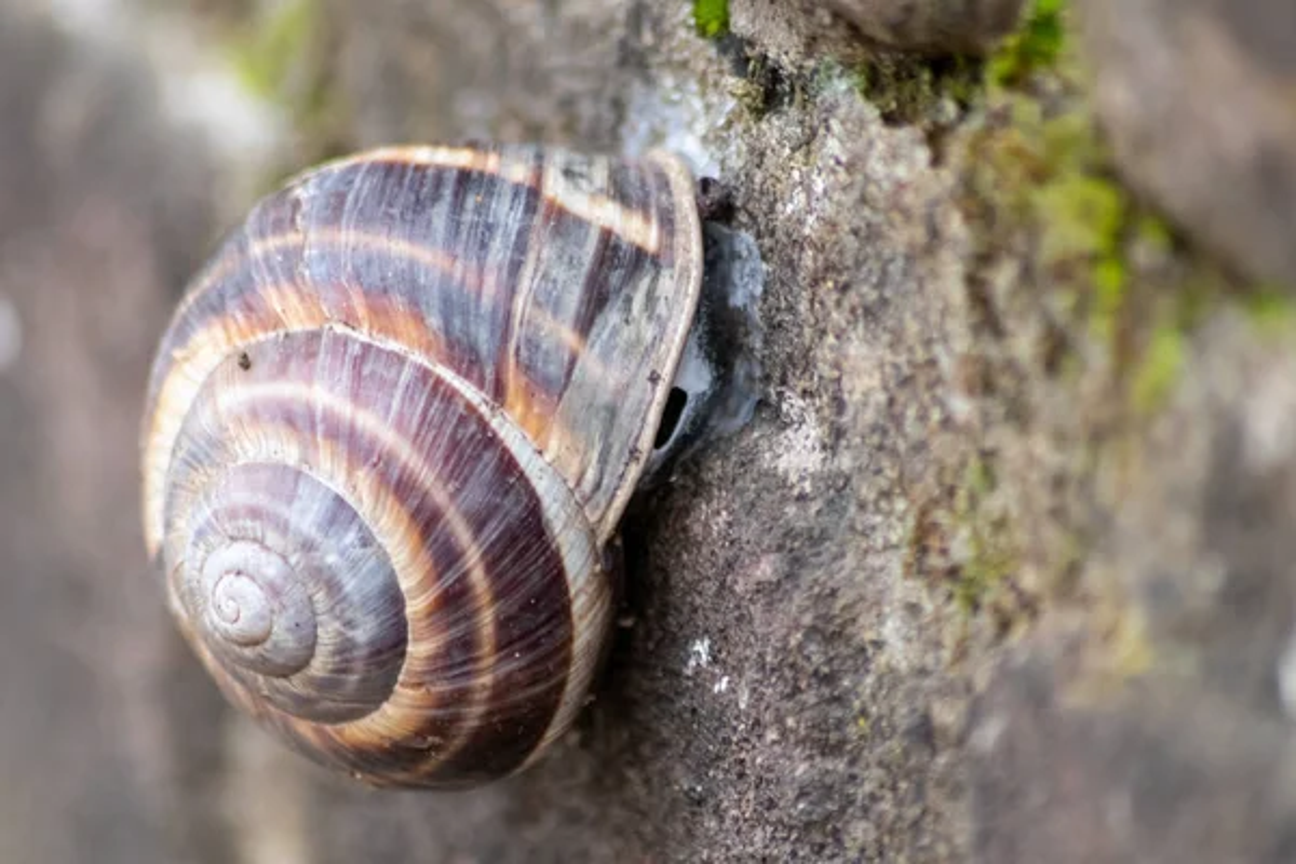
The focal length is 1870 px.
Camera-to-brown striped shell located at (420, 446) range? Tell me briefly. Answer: 10.0 cm.
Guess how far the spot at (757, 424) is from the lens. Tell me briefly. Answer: About 10.5 cm.
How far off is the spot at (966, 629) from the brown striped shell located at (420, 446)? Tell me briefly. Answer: About 3.1 cm apart.
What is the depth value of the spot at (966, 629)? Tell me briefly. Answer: Somewhere near 10.3 cm.
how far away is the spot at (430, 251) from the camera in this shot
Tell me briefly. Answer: Maybe 10.1 cm.
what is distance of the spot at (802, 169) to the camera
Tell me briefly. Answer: It's roughly 10.2 cm from the lens.
